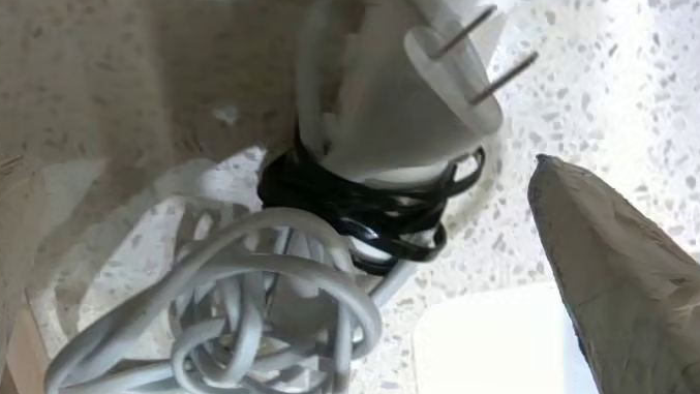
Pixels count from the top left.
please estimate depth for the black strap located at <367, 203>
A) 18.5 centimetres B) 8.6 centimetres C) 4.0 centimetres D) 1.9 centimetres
A)
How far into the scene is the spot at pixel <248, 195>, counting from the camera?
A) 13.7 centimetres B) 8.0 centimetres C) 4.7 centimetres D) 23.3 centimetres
D)
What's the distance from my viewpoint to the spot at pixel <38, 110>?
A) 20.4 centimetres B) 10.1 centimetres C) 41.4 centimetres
A)
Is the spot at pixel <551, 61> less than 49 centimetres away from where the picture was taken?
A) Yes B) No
A)
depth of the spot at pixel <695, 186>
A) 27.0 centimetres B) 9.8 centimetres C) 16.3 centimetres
A)
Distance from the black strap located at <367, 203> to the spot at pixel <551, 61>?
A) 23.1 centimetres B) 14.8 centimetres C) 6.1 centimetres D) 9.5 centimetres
D)
